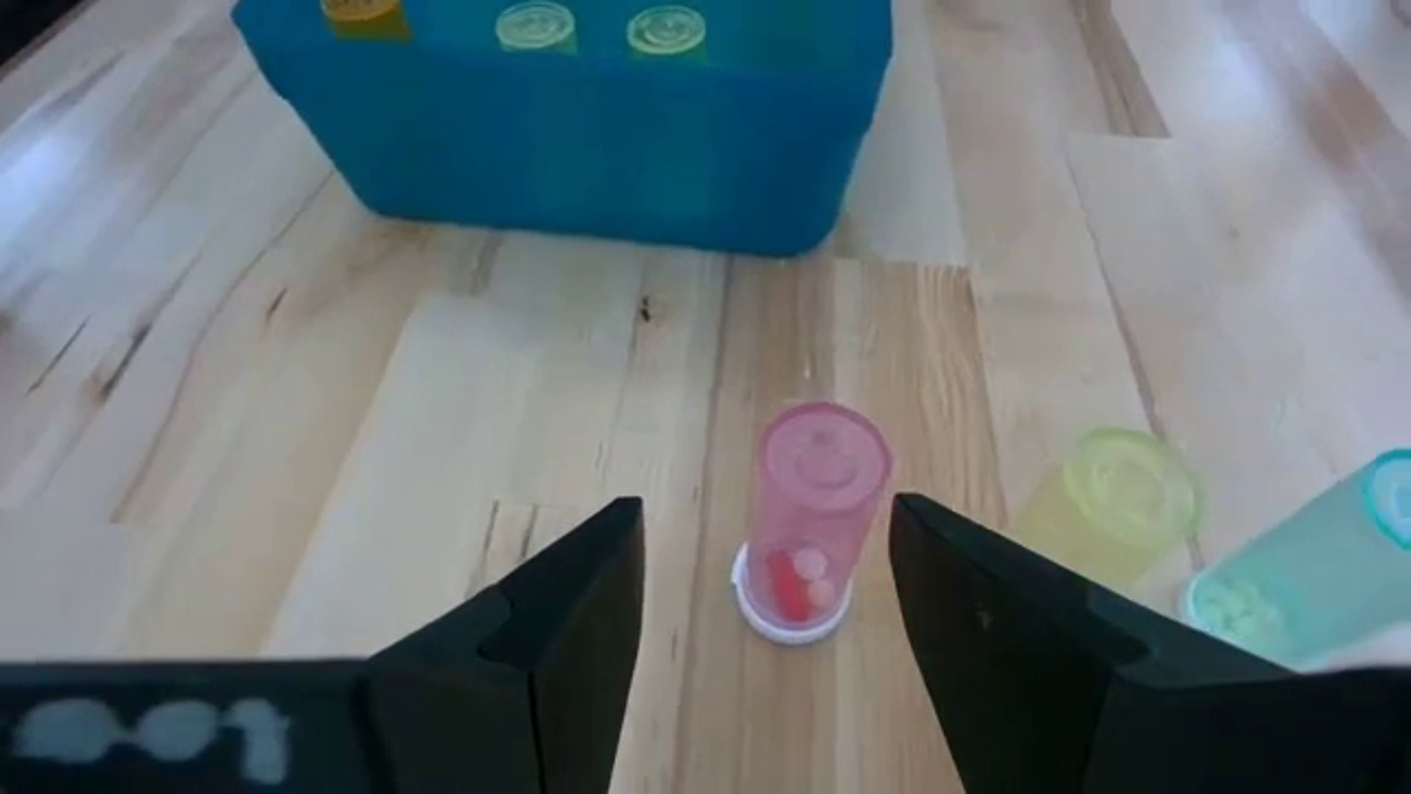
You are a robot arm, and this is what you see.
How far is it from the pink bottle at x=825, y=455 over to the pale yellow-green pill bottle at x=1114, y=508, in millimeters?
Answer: 50mm.
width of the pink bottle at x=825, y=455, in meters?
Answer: 0.021m.
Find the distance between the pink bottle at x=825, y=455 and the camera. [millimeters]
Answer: 123mm.
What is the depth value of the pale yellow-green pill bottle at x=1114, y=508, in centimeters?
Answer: 12.2cm.
